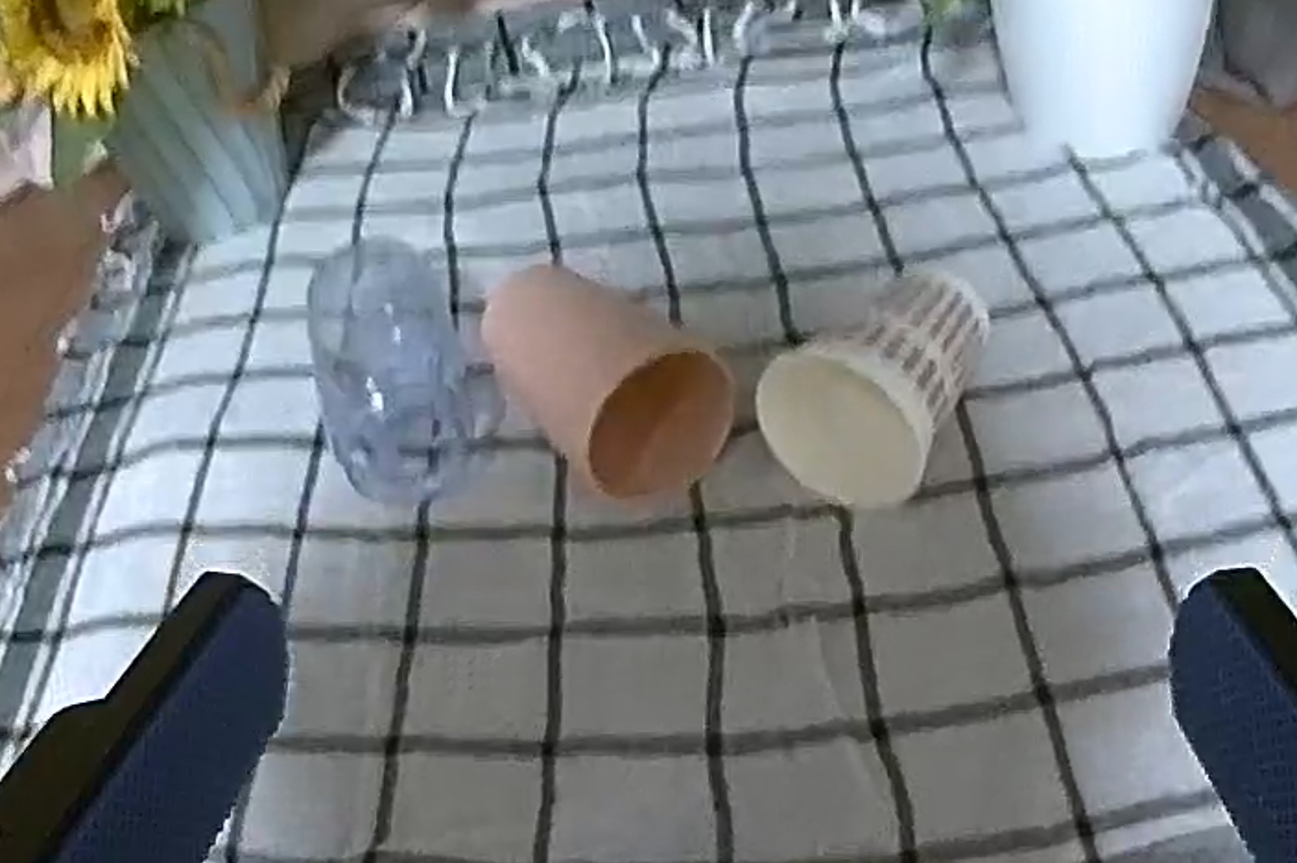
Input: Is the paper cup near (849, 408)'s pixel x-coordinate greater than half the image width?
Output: yes
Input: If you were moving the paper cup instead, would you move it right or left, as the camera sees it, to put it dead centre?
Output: left
